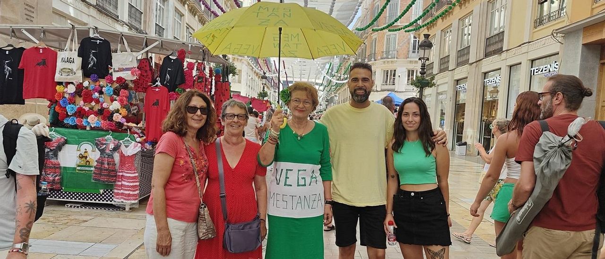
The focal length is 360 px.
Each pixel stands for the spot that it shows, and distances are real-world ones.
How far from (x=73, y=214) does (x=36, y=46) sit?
3.00 meters

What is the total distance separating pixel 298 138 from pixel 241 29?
125 cm

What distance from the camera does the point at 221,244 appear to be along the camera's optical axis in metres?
2.59

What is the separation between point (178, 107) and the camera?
2555 mm

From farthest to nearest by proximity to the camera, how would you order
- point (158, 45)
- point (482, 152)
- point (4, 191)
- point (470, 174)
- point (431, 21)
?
point (431, 21) > point (470, 174) > point (158, 45) > point (482, 152) > point (4, 191)

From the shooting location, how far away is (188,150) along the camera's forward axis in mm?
2496

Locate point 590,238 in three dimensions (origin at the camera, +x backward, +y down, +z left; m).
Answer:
(-2.27, 0.69, -1.81)

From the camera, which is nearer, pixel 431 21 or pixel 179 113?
pixel 179 113

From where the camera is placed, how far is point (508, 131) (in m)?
3.27

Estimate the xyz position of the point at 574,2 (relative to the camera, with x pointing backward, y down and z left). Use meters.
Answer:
(-10.45, -3.68, -7.88)

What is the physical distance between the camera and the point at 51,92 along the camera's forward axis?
242 inches

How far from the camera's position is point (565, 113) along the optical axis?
2.33m

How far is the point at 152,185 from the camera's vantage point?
2389 mm

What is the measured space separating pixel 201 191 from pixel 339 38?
195 cm

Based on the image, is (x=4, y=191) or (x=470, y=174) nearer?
(x=4, y=191)

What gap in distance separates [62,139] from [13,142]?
4.45m

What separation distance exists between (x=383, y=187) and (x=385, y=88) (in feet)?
122

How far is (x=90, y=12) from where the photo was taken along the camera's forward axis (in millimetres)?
12461

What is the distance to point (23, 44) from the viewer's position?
851cm

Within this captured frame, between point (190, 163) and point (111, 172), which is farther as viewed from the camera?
point (111, 172)

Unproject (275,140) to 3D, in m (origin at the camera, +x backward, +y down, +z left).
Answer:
(-2.63, 0.08, 0.20)

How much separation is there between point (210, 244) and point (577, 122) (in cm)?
250

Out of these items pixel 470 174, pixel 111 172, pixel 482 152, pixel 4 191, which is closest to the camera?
pixel 4 191
